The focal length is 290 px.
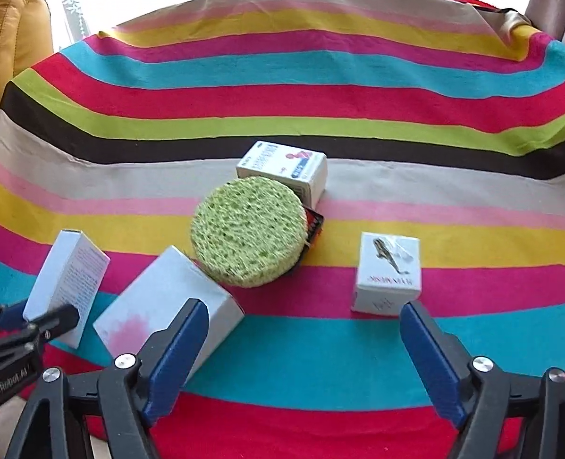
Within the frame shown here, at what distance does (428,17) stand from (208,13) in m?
0.38

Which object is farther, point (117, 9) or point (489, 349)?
point (117, 9)

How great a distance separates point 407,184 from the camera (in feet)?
0.86

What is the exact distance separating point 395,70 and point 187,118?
30.7 cm

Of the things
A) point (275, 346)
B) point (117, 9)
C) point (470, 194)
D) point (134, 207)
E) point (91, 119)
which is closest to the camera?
point (275, 346)

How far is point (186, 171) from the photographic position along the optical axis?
30.3 centimetres

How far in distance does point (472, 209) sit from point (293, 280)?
0.607ft

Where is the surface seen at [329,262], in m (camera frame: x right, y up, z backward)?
(0.035, -0.025, -0.219)

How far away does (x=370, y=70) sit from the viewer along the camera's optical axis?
0.36m

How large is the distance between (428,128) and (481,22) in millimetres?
296

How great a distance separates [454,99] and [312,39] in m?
0.23

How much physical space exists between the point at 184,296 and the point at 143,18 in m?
0.55

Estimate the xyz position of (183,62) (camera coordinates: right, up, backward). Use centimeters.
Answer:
(-16.6, 27.0, -39.7)

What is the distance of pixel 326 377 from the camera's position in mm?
167

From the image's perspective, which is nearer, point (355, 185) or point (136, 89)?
point (355, 185)

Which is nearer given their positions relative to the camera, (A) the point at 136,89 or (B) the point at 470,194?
(B) the point at 470,194

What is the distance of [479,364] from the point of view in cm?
6.6

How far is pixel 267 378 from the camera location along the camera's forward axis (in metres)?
0.17

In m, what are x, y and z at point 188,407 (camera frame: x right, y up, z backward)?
(-0.064, -0.118, -0.159)

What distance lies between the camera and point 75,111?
32.2 centimetres

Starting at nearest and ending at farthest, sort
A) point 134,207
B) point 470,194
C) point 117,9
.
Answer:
point 470,194 → point 134,207 → point 117,9

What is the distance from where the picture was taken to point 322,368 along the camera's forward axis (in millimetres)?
171

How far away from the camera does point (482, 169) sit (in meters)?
0.27
